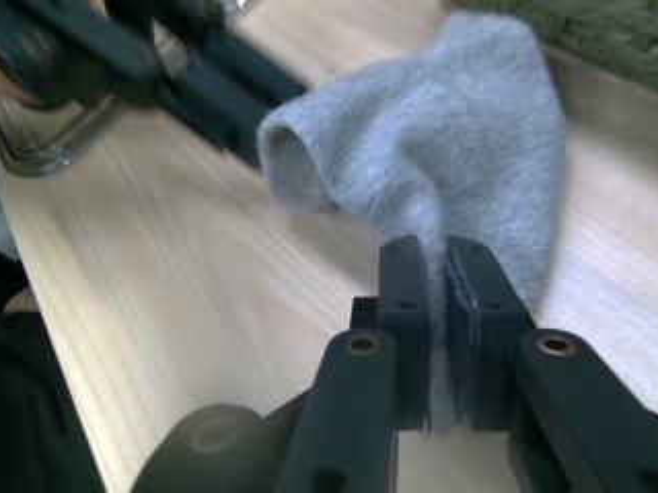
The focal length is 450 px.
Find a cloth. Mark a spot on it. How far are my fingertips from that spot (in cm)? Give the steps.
Where the fingertips would meet: at (426, 279), depth ≈ 11.2 cm
Cloth: at (420, 144), depth ≈ 9.6 cm
Ahead = object depth - fingertip depth = 9.6 - 11.2 = -1.6 cm
Right of the fingertips ≈ -0.3 cm
Down from the fingertips ≈ -3.0 cm
Distance = sqrt(ahead^2 + right^2 + down^2) = sqrt((-1.6)^2 + (-0.3)^2 + (-3.0)^2) = 3.4 cm
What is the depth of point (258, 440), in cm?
5.4
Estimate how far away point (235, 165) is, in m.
0.175
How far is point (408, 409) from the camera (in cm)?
7.3
